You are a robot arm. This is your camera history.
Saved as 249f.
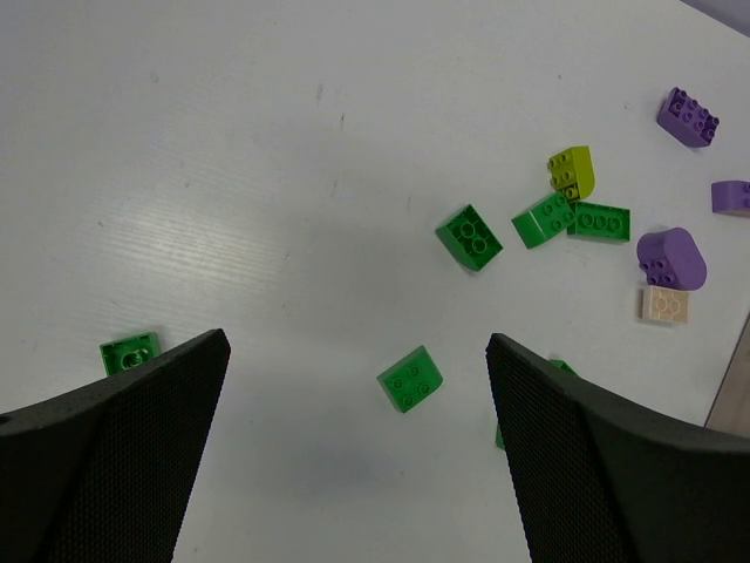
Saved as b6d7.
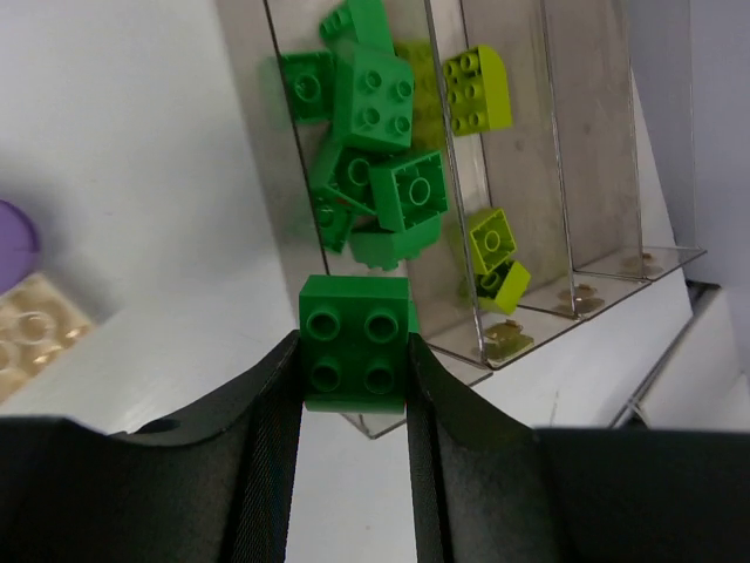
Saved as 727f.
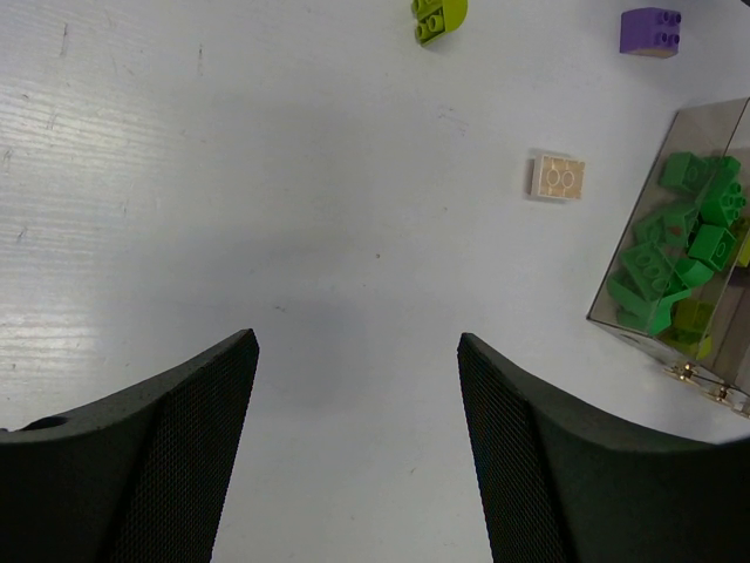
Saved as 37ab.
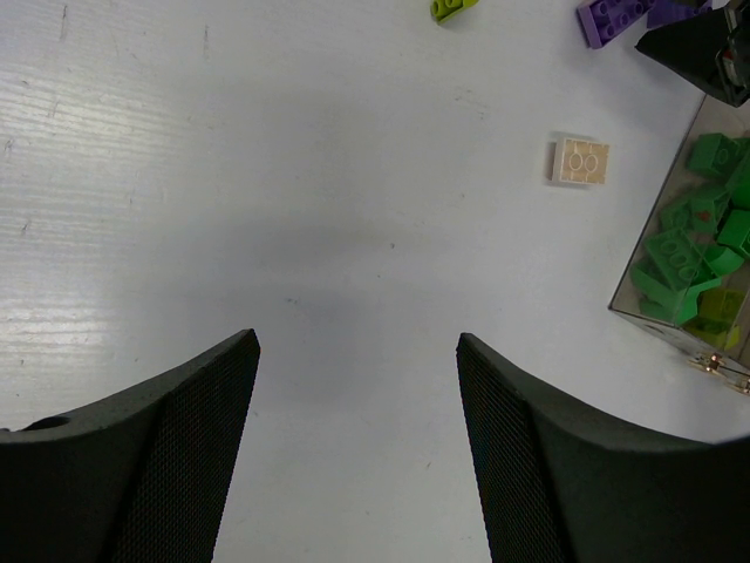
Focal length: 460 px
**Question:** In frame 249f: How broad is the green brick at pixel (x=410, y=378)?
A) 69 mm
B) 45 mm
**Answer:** B

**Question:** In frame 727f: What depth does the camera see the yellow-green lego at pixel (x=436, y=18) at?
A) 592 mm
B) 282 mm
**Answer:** B

